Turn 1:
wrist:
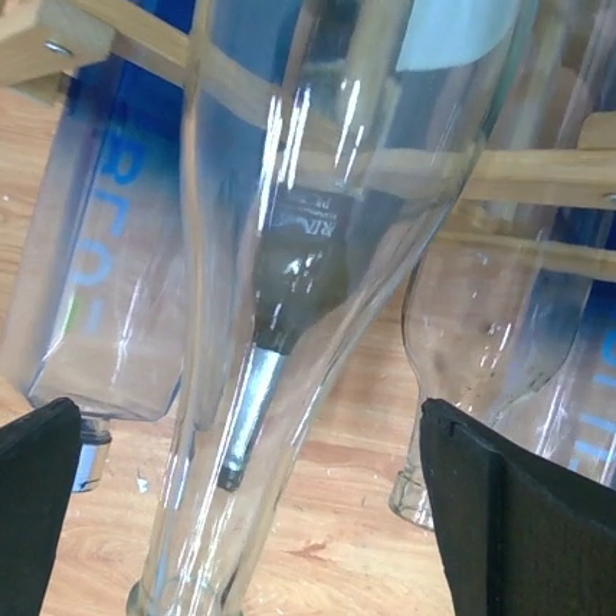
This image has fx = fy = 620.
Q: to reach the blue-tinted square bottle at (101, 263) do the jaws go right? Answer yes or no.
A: no
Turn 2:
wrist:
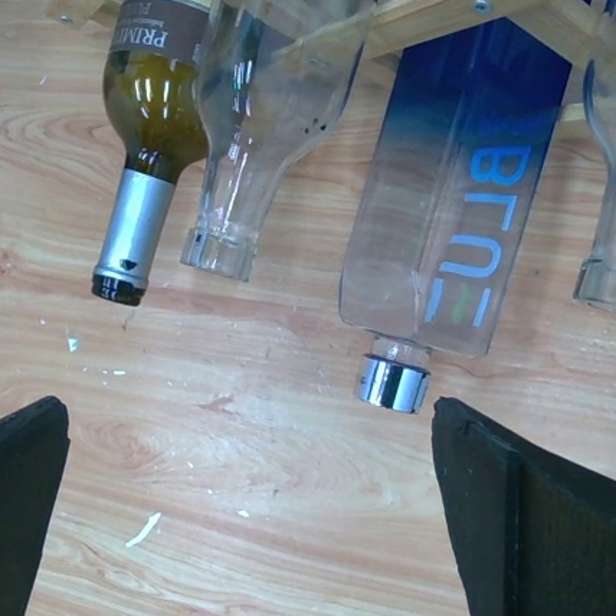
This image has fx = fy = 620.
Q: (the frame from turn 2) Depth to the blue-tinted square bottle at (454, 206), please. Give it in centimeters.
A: About 30.1 centimeters from the camera.
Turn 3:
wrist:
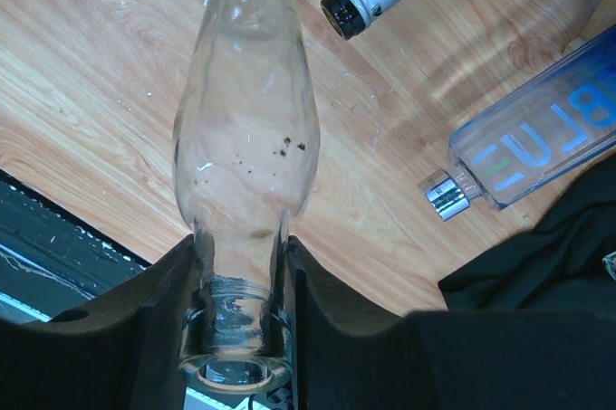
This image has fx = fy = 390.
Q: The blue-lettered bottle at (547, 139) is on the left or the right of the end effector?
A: I'd say right.
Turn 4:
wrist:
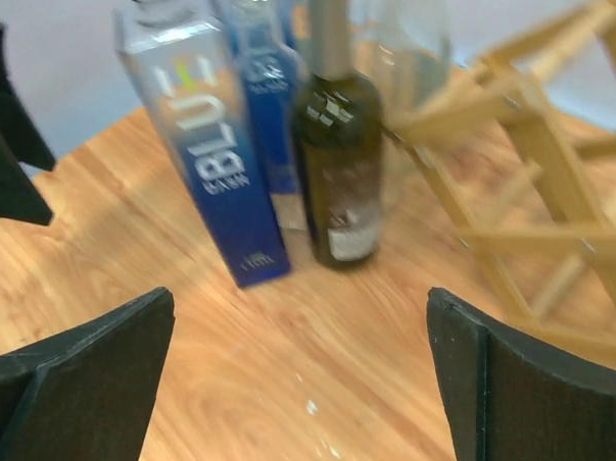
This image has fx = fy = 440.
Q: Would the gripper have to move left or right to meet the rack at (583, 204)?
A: Right, judging by the image.
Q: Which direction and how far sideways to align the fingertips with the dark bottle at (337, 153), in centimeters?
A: Around 2.0 centimeters to the right.
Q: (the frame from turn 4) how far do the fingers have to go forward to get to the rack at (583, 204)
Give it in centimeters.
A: Approx. 11.1 centimeters.
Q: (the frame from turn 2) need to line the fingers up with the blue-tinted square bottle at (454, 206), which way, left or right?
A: I'm going with right.
